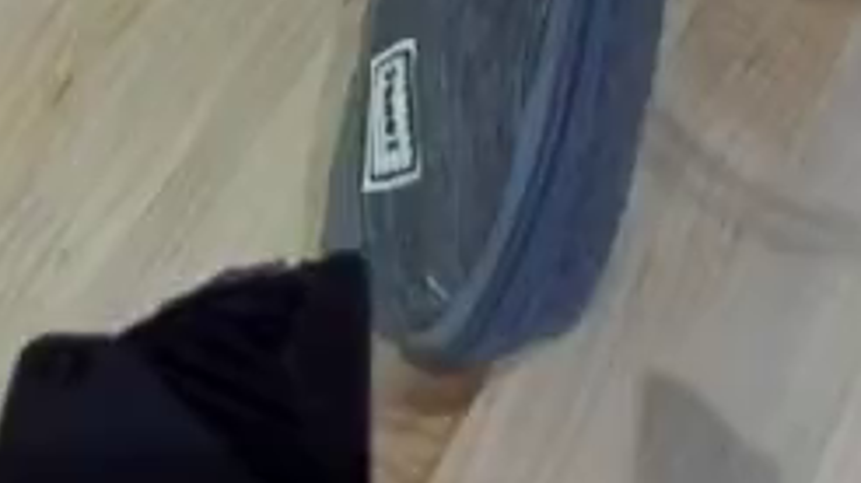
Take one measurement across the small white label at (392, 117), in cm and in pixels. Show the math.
Actual span ≈ 3.7 cm
Opposite edges: (392, 47), (392, 187)
Span in the image = 187 − 47 = 140 px
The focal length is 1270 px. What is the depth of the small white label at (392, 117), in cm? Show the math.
Depth = focal length × actual span / span in the image = 1270 × 3.7 / 140 = 33.6 cm
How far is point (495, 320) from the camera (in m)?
0.303
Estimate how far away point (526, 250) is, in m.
0.290
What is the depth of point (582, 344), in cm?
35.9
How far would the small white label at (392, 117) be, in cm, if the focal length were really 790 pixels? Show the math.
Depth = focal length × actual span / span in the image = 790 × 3.7 / 140 = 20.9 cm
